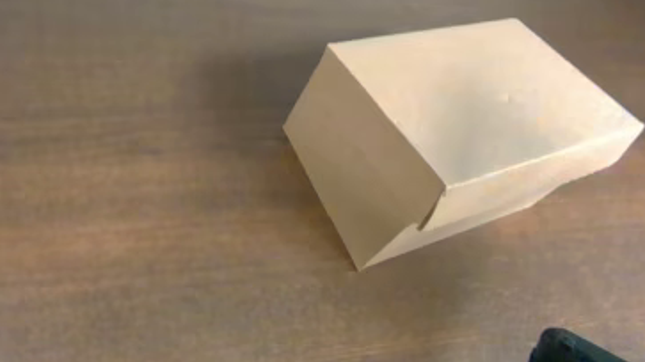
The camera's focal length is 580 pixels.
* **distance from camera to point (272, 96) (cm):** 49.2
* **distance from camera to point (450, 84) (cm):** 41.0
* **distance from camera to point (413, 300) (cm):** 44.1
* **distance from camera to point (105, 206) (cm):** 38.4
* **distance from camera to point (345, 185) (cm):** 42.0
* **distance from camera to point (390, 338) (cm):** 41.8
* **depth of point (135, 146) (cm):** 41.7
